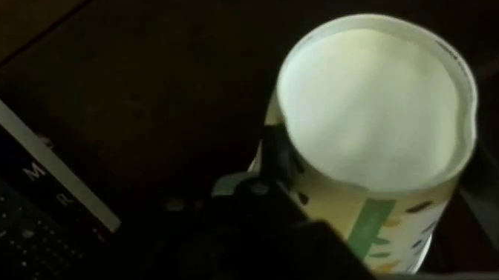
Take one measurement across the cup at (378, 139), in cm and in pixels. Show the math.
Real size ≈ 5.5 cm
Edge pixels: (276, 91), (458, 178)
Size in pixels = sqrt((458 - 276)^2 + (178 - 91)^2) = 202 px
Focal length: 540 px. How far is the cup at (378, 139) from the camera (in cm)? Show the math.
Distance from the camera = focal length * real size / size in pixels = 540 * 5.5 / 202 = 14.7 cm
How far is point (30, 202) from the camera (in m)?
0.458
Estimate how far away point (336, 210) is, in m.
0.148
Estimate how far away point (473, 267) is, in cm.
32.3
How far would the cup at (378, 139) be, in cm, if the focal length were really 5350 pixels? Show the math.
Distance from the camera = focal length * real size / size in pixels = 5350 * 5.5 / 202 = 145.7 cm
